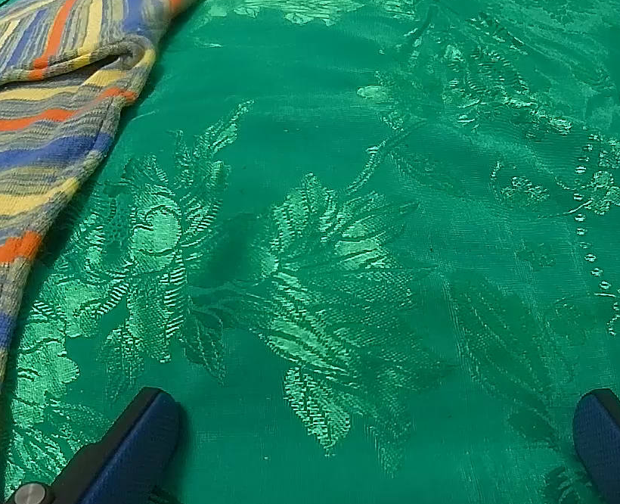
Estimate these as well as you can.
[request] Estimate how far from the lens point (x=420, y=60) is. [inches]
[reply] 7.0
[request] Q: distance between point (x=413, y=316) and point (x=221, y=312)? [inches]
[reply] 2.0
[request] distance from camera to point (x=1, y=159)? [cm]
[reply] 16.7
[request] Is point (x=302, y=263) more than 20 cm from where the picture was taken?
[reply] No
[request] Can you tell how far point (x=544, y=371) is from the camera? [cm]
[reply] 10.1
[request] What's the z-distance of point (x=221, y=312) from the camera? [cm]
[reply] 12.0
